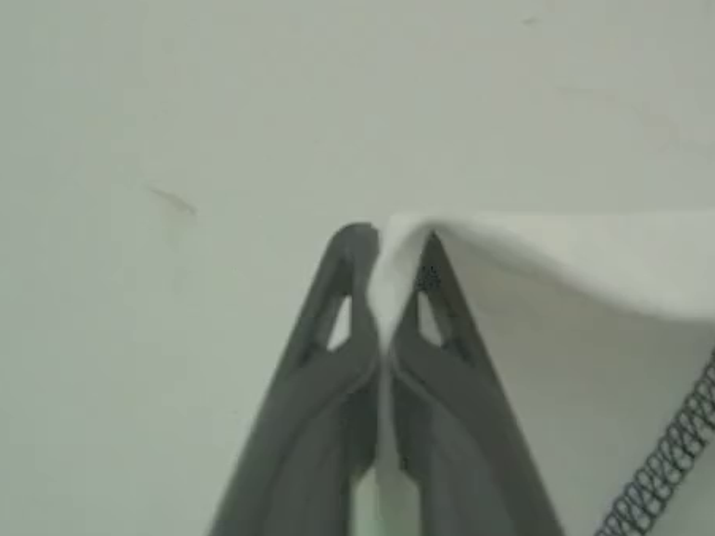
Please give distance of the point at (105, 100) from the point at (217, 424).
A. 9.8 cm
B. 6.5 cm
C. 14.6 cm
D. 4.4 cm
A
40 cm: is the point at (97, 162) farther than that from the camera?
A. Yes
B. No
B
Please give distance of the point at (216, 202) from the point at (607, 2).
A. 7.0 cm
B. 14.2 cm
B
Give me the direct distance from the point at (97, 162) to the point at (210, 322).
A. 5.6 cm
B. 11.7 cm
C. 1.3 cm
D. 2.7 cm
A
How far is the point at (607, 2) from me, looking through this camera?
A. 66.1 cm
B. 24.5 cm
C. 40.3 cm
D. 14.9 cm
B
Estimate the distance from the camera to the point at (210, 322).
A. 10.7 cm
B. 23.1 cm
B
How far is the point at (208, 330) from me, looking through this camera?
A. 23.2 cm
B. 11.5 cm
A
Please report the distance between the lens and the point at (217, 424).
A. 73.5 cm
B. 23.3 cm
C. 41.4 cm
B
